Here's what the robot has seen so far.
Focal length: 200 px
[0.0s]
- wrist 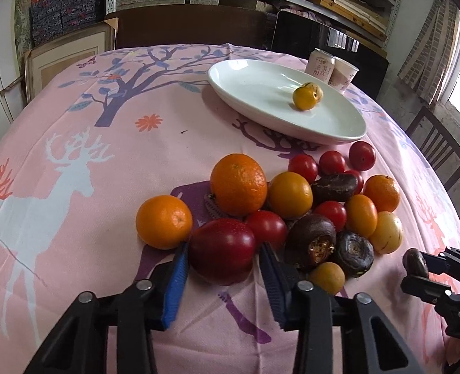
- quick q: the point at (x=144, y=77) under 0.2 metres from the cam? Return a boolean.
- false
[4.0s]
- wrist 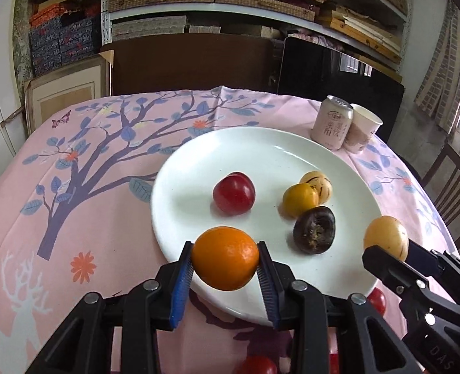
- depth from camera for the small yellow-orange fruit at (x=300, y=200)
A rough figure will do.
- 0.19 metres
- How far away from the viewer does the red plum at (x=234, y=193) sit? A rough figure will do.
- 0.18 metres
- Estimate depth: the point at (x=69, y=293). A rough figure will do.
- 0.12 metres
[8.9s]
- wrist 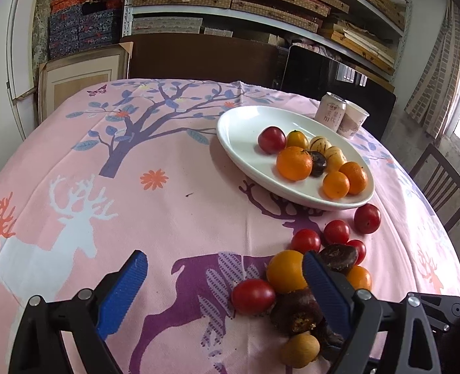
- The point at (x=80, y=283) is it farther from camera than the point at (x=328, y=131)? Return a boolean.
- false
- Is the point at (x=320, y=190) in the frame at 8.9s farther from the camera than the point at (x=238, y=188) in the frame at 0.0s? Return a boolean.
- true
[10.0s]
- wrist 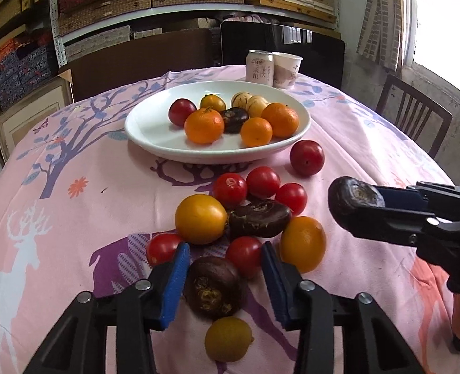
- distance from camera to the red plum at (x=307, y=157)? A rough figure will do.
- 0.19 metres
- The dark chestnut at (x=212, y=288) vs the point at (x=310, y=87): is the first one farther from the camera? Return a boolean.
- false
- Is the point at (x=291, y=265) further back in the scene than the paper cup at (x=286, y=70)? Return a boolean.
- false
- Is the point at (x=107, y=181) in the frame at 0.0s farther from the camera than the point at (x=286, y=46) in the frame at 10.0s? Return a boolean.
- false
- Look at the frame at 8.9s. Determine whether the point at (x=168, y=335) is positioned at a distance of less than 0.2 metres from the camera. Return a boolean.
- true
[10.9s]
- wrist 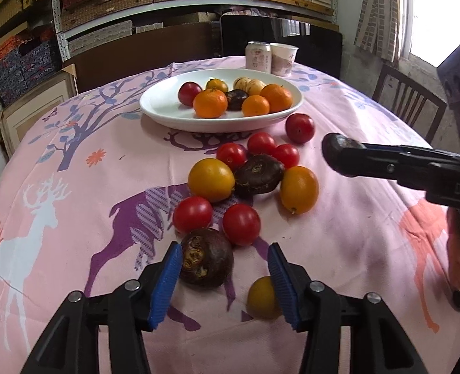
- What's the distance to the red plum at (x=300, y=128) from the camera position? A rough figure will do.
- 0.22 metres
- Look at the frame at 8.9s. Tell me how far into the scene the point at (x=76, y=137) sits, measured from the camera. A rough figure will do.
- 0.25 metres
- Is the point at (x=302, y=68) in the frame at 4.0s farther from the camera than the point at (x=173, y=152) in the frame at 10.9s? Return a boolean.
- true
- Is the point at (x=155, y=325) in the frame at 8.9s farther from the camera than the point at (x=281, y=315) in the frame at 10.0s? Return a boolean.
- true
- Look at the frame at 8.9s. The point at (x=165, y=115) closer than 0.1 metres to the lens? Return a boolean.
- false
